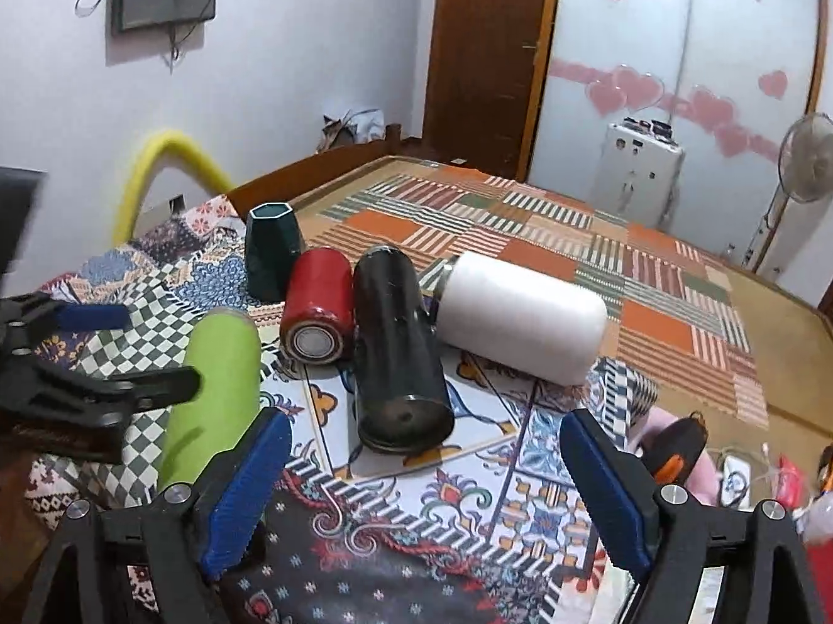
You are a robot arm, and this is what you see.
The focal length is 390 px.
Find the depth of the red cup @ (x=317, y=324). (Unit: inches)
About 11.5 in
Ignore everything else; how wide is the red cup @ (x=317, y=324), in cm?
About 5.5 cm
